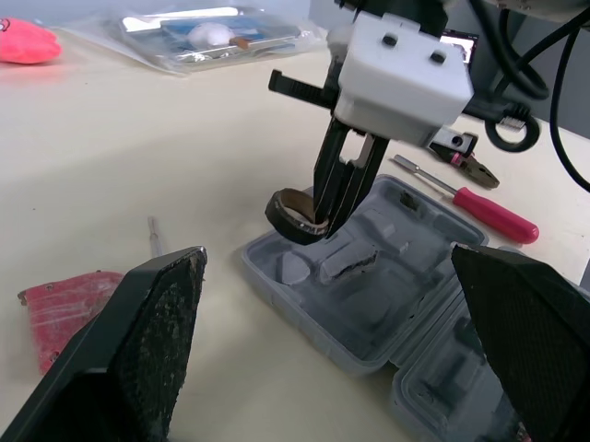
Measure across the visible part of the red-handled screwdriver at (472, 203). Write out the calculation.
True span ≈ 16.9 cm
Endpoints: (393, 160), (536, 239)
Span in pixels = √((536 − 393)² + (239 − 160)²) = 163 px
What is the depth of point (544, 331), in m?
0.07
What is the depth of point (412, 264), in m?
0.28
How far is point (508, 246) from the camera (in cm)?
34.5
